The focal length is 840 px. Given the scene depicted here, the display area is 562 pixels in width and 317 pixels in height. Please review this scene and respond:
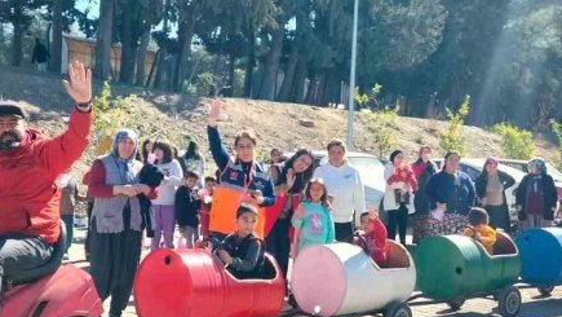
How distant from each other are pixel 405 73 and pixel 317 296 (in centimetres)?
3860

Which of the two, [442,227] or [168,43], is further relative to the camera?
[168,43]

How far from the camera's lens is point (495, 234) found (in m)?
10.1

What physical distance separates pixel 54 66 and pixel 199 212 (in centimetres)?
2348

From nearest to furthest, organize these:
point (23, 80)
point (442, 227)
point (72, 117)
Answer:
1. point (72, 117)
2. point (442, 227)
3. point (23, 80)

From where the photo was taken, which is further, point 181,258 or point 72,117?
point 181,258

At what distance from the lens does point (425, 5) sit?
4031 centimetres

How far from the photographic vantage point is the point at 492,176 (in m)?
14.1

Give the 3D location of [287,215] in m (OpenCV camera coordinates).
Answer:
(0.07, 0.63, 9.29)

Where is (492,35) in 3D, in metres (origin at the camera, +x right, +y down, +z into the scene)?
(11.52, -6.65, 46.96)

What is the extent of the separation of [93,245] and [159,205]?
10.6ft

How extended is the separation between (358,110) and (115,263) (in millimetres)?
30922

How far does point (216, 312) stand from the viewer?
6719 millimetres

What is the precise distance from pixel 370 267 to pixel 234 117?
2446 centimetres

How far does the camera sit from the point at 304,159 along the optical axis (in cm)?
930

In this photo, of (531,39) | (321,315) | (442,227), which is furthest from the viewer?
(531,39)

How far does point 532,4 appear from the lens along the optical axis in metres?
47.7

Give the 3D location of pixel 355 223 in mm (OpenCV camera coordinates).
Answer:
(918, 798, 10336)

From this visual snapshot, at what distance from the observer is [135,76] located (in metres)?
35.5

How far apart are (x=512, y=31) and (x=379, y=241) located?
4119cm

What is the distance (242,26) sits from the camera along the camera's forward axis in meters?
35.0

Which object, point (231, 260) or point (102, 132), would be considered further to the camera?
point (102, 132)

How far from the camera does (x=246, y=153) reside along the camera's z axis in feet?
28.0
